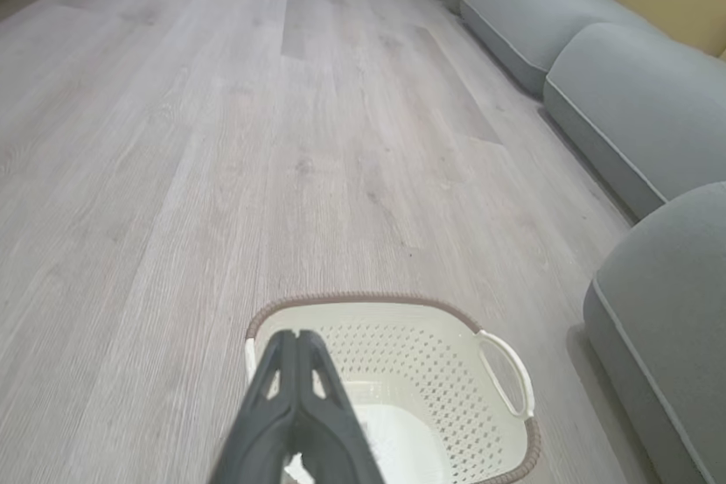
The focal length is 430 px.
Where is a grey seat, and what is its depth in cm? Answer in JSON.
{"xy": [523, 21], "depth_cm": 184.7}
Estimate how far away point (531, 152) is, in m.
1.400
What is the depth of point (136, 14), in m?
1.450
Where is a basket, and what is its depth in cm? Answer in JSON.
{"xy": [453, 438], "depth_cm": 55.9}
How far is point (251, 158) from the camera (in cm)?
98.9
